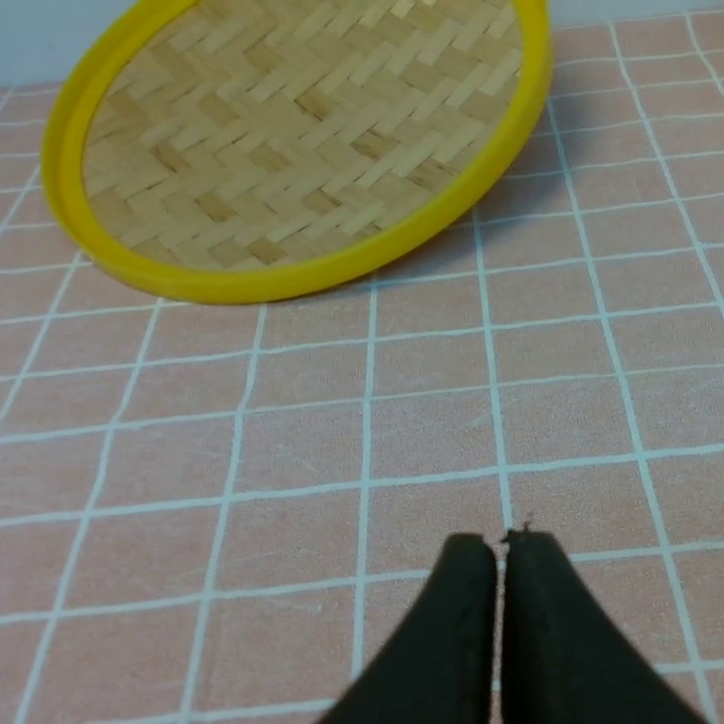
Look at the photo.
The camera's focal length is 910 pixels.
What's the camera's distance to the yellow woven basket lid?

The camera is 43.1 cm from the yellow woven basket lid.

